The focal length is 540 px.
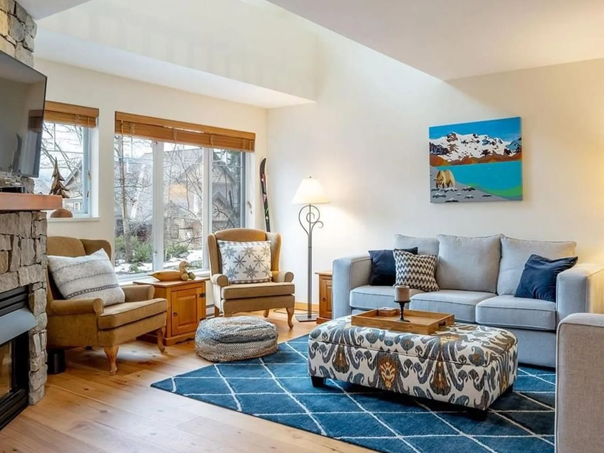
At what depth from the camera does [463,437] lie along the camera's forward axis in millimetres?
2673

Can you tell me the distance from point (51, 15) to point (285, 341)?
3003 millimetres

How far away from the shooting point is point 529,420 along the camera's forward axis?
2811 millimetres

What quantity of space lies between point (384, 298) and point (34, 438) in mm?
2601

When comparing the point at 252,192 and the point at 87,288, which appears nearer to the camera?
the point at 87,288

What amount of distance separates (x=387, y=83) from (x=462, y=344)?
340 cm

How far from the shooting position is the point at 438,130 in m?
5.14

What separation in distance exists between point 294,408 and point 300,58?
3.97m

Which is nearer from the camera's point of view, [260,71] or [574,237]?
[574,237]

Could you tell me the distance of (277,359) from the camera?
13.8 ft

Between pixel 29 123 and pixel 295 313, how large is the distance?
3.49 m

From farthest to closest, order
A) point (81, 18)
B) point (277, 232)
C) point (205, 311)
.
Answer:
point (277, 232) → point (205, 311) → point (81, 18)

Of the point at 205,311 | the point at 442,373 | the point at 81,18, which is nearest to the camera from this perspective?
the point at 442,373

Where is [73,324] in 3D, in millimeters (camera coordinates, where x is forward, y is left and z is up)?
(3950, 1529, -660)

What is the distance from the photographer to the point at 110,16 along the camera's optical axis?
4.16 m

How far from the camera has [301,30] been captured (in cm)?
588

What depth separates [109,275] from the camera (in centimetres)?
437

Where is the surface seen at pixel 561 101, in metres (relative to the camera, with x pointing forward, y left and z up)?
(4.45, -2.27, 1.09)

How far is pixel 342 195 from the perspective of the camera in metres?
5.97

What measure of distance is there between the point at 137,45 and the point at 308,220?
264 centimetres

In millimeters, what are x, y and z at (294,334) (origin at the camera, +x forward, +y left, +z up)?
(5064, 44, -991)

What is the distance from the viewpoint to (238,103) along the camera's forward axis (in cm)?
626

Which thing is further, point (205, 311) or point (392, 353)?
point (205, 311)
